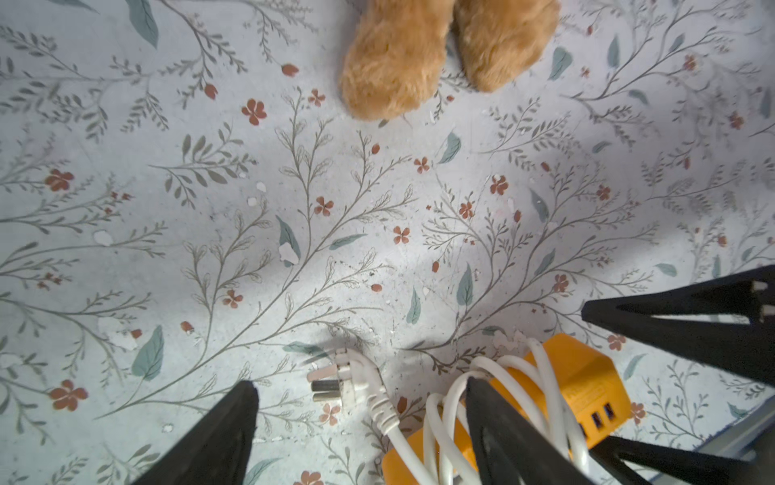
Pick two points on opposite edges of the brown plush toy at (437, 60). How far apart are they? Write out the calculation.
True span ≈ 13.5 cm
Edge pixels: (344, 60), (537, 60)
Span in pixels = 537 - 344 = 193 px
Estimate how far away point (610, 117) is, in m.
0.247
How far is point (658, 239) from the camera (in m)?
0.252
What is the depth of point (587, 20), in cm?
24.4
